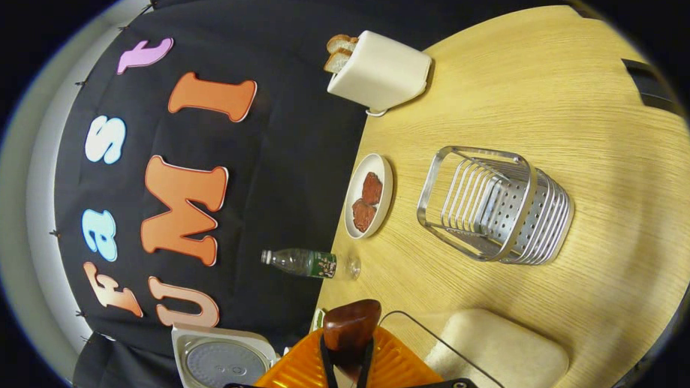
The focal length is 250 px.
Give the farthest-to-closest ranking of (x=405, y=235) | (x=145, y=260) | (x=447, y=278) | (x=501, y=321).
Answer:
(x=145, y=260)
(x=405, y=235)
(x=447, y=278)
(x=501, y=321)

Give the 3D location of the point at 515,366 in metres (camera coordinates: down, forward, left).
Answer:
(0.153, 0.107, -0.142)

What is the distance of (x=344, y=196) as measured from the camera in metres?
0.792

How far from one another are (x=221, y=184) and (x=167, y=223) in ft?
0.827

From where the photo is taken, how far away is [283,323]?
0.828 m

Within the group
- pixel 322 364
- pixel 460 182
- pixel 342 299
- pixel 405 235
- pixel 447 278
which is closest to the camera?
pixel 322 364

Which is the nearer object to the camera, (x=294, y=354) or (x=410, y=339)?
(x=294, y=354)

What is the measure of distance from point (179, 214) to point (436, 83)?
809mm

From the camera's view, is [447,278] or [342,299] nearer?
[447,278]

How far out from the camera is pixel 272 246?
0.760 m

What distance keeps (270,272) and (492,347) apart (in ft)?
2.501

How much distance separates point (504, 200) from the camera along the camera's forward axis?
0.202 meters

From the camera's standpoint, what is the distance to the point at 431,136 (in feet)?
1.208

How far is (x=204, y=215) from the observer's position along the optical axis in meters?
0.679

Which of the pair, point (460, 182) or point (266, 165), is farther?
point (266, 165)

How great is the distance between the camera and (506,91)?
0.714 feet

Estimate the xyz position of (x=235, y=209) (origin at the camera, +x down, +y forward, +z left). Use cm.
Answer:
(4.7, 70.8, 34.7)

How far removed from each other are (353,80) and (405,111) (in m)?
0.138

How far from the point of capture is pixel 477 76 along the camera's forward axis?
10.58 inches

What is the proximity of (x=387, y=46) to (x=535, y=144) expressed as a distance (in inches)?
12.17

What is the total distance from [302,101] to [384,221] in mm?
511

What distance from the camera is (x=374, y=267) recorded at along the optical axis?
0.460m

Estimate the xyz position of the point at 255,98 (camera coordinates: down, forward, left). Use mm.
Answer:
(-348, 670, 277)
